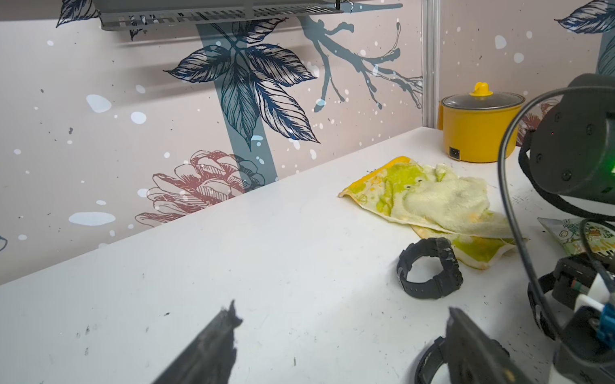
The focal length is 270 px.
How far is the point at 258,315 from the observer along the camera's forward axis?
0.359 m

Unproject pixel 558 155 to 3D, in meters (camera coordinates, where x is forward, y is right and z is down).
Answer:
(0.154, 0.159, -0.021)

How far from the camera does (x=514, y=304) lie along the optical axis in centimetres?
29.4

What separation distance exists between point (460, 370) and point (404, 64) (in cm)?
88.9

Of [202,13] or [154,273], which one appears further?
[154,273]

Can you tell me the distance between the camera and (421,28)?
0.792 metres

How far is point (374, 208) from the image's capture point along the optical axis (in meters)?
0.505

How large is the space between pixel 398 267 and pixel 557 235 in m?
0.234

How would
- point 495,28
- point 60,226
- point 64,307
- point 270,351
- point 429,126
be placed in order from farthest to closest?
point 429,126 → point 495,28 → point 60,226 → point 64,307 → point 270,351

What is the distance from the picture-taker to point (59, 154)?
0.526 meters

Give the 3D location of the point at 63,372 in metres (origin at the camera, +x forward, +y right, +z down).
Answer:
(0.353, -0.265, 0.184)

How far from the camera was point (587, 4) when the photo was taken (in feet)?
1.476

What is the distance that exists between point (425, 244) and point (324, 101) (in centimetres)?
49.1

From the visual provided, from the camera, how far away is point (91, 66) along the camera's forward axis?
1.660ft

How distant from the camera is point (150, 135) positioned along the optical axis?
57.9cm

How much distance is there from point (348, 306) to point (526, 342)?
7.28 inches

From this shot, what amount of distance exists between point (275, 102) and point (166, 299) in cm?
44.7

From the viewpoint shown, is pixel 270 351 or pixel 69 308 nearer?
pixel 270 351

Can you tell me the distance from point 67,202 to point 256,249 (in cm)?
36.8

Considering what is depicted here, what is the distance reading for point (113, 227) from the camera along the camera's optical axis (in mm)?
598

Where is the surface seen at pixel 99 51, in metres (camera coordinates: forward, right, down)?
(0.504, -0.362, -0.233)

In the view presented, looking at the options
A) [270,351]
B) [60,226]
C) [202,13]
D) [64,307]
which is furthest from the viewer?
[60,226]

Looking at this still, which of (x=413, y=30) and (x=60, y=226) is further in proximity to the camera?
(x=413, y=30)
